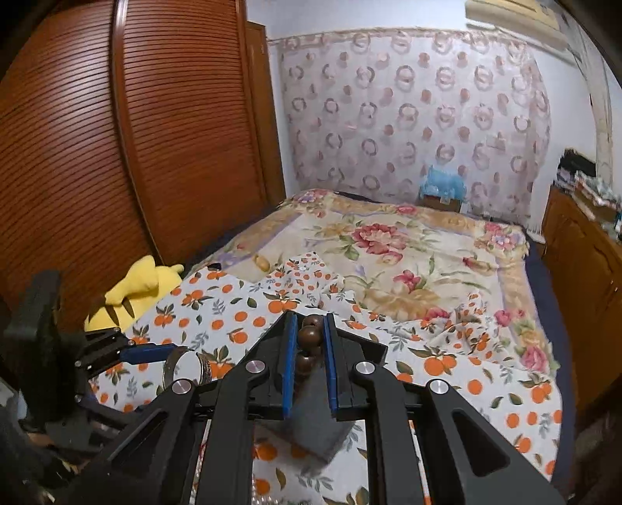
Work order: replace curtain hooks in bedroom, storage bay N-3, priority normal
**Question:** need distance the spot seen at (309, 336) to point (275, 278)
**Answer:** Somewhere around 73.6 centimetres.

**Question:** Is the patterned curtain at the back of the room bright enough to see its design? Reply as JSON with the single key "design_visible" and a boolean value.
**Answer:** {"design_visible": true}

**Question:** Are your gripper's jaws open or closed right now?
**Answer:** Nearly closed

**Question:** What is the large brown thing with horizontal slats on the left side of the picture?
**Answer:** A wooden wardrobe

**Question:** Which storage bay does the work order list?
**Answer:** N-3

